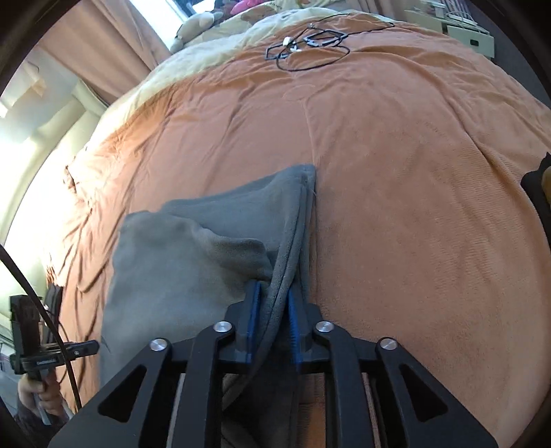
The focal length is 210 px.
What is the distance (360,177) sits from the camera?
16.4cm

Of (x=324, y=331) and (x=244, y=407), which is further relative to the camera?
(x=244, y=407)

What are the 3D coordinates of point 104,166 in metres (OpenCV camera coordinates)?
(-0.694, -0.286, 0.704)

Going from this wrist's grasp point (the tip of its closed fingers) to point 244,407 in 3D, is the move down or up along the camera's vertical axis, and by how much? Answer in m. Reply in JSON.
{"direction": "down", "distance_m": 0.077}

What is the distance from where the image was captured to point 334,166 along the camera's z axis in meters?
0.182

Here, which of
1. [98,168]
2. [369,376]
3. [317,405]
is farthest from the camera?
[98,168]

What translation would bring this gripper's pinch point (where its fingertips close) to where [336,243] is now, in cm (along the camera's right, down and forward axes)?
(4.7, -3.0, 1.7)

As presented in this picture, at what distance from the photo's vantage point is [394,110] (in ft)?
0.586

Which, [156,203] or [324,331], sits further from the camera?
[156,203]

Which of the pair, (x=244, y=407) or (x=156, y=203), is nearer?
(x=244, y=407)

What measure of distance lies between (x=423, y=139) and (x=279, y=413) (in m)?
0.245

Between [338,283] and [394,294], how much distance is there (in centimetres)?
3.7

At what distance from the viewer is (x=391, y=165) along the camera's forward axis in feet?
0.502

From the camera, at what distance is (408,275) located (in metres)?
0.110

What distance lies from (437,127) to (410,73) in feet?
0.449

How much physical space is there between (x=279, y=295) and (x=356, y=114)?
0.210 meters

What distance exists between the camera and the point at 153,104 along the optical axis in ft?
1.950

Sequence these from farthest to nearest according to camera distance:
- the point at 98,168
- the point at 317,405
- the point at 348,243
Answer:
the point at 98,168, the point at 348,243, the point at 317,405

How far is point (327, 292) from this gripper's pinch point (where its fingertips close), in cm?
3.7

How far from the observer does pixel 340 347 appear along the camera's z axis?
0.065 metres

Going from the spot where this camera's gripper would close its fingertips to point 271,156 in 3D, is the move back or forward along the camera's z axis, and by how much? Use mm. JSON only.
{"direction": "forward", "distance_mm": 100}

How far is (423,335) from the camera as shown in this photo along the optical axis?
0.089m

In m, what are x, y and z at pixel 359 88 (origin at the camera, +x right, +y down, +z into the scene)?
(0.122, -0.195, 0.224)

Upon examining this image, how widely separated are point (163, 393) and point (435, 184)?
0.644 ft

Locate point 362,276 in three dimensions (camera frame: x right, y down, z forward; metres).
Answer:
(0.060, 0.027, 0.126)

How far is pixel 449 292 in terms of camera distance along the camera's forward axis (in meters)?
0.091
